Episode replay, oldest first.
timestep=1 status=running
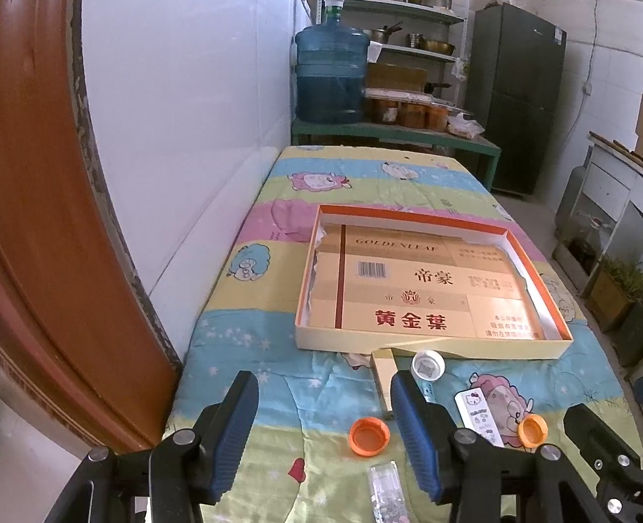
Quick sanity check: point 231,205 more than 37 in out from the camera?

No.

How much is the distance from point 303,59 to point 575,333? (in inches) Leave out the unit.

43.2

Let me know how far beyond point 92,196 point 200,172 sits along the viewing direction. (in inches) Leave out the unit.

6.4

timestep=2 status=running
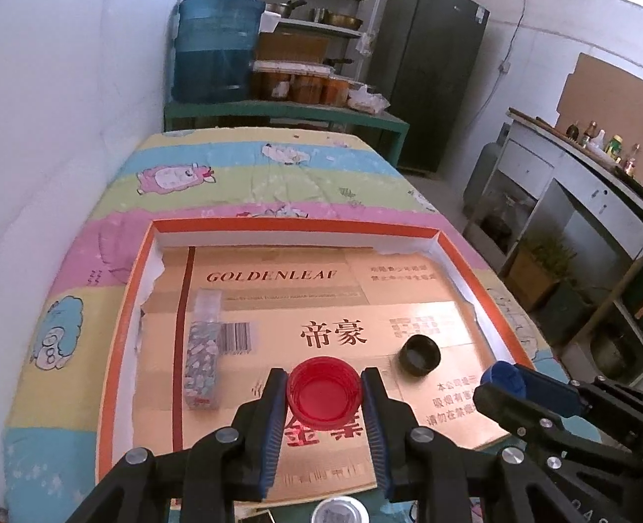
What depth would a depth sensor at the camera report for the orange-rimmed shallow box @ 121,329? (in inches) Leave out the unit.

6.3

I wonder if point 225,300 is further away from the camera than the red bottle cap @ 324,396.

Yes.

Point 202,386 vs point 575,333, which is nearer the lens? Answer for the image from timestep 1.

point 202,386

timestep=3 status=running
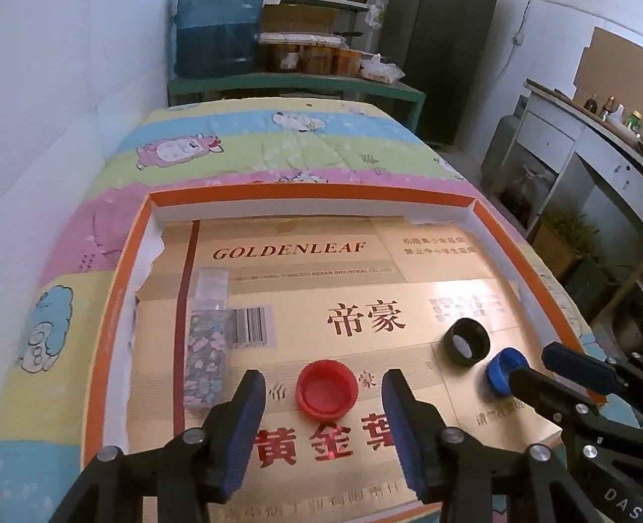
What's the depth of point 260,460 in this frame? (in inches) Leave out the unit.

4.6

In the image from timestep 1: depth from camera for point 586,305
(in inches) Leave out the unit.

41.3

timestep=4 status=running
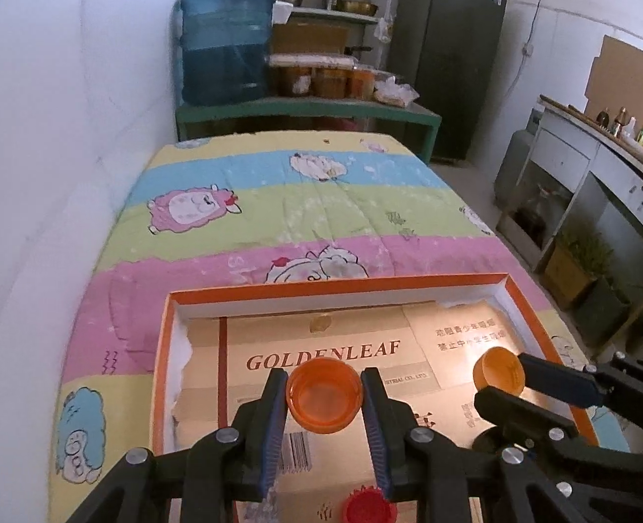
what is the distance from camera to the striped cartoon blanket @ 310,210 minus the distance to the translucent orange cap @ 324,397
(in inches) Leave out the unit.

9.5

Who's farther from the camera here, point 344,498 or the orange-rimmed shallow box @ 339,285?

orange-rimmed shallow box @ 339,285

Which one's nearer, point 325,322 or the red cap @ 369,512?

red cap @ 369,512

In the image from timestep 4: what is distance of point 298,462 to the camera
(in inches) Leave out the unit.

5.9

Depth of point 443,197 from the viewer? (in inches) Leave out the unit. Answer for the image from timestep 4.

17.0

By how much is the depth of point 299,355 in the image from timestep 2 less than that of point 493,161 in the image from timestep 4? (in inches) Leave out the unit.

66.7

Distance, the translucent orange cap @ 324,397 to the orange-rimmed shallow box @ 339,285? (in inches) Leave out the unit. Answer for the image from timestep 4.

4.8

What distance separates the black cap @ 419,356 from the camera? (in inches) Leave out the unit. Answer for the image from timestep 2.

8.2

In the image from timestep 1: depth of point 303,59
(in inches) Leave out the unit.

36.0

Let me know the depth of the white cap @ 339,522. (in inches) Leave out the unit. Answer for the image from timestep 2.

4.5

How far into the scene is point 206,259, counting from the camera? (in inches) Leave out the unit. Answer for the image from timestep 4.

11.0

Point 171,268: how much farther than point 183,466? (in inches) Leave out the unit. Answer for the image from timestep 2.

7.4

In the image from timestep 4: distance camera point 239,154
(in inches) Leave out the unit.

18.9

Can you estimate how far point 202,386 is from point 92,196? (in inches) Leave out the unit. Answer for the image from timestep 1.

7.1

